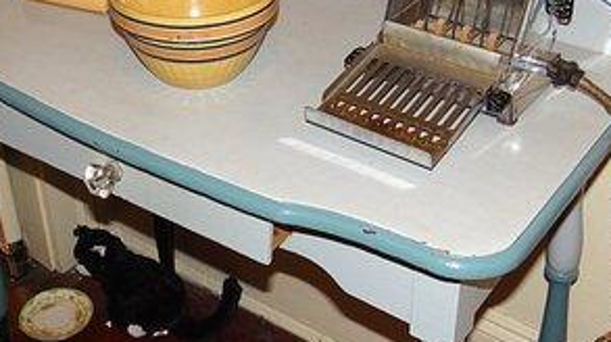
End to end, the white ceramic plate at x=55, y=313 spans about 0.15 meters.
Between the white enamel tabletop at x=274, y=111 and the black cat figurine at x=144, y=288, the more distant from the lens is the black cat figurine.
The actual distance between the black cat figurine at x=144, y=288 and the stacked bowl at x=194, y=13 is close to 0.81 meters.
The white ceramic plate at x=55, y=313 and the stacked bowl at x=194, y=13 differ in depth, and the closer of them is the stacked bowl.
